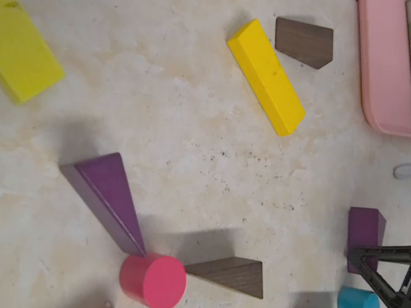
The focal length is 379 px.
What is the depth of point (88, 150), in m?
0.227
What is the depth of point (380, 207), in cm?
44.5
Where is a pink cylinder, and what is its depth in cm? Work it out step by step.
Pixel: (155, 280)
Edges: (119, 275), (185, 288)
Size in the image = √((185 - 119)² + (288 - 275)²) = 67 px
Real size ≈ 4.0 cm
Depth = focal length · real size / size in the image = 379 · 4.0 / 67 = 22.6 cm
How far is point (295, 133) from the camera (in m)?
0.353
